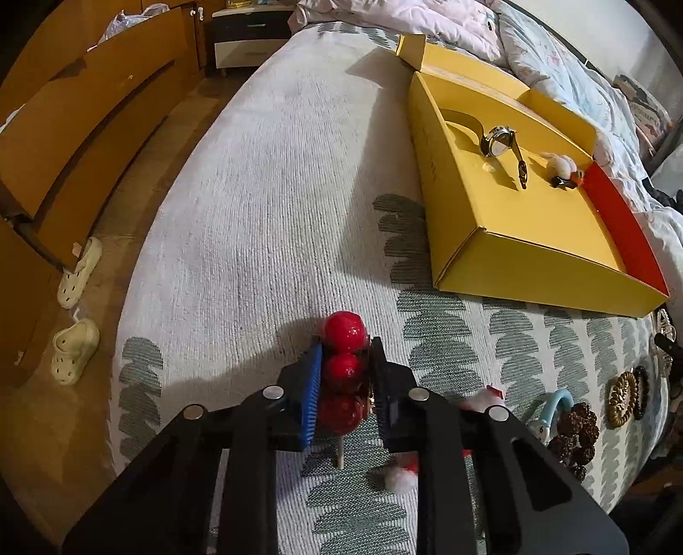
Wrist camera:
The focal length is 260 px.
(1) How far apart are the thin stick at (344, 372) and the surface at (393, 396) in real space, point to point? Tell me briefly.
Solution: The distance is about 3.0 cm.
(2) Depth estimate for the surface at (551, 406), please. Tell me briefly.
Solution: Looks like 11.8 cm.
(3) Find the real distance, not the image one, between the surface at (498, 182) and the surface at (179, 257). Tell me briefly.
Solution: 27.5 cm or so.
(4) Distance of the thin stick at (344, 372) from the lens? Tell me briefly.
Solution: Looks like 10.3 cm.
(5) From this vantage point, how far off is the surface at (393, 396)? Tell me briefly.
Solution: Its depth is about 7.8 cm.
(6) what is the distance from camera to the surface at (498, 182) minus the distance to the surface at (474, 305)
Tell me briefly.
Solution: Around 5.7 cm deeper.
